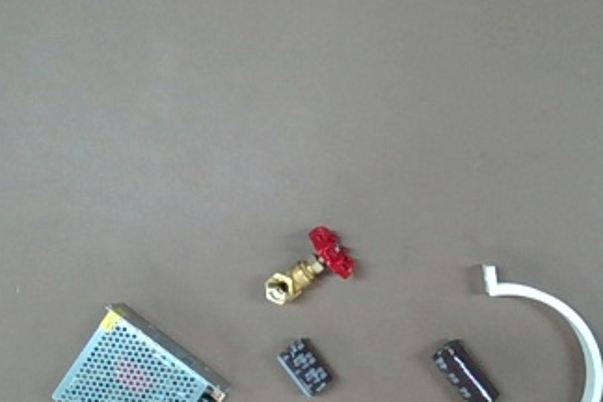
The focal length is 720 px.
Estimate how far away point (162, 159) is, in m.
0.656
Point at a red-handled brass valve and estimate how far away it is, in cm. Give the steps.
Position in the image: (285, 285)
Opposite edges: (269, 278), (343, 248)
Apparent size = sqrt((343 - 269)^2 + (278 - 248)^2) = 80 px
Physical size: about 6.9 cm
Depth = focal length * physical size / apparent size = 720 * 6.9 / 80 = 62.1 cm
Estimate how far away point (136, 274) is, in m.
0.669
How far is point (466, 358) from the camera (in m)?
0.634
